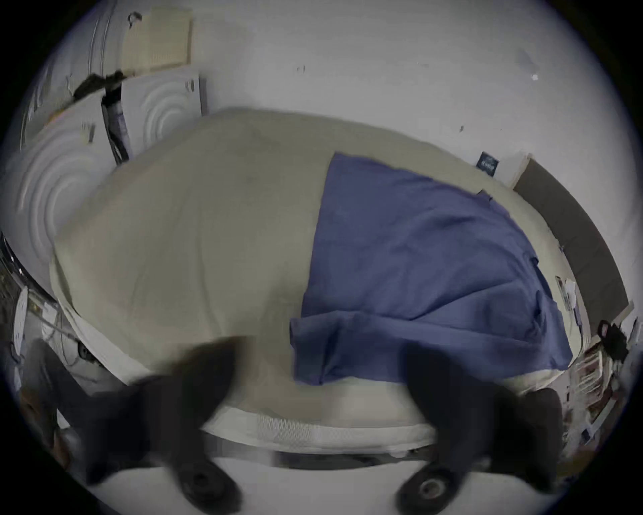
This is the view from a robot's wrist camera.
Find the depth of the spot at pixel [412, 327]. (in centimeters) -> 16.1
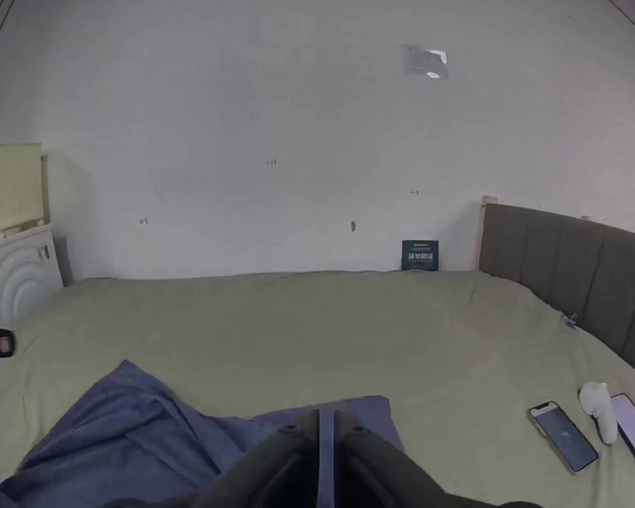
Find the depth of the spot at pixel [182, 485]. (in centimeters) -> 22.0
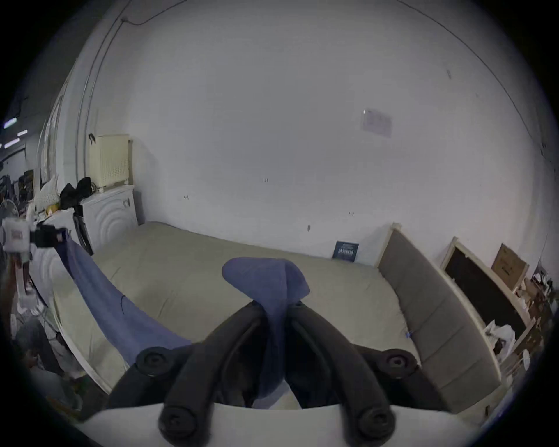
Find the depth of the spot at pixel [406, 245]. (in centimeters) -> 78.4
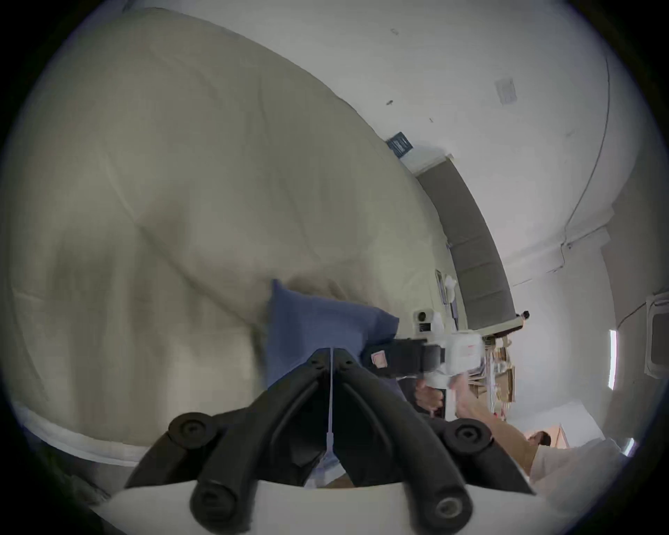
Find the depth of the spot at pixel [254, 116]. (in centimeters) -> 23.5
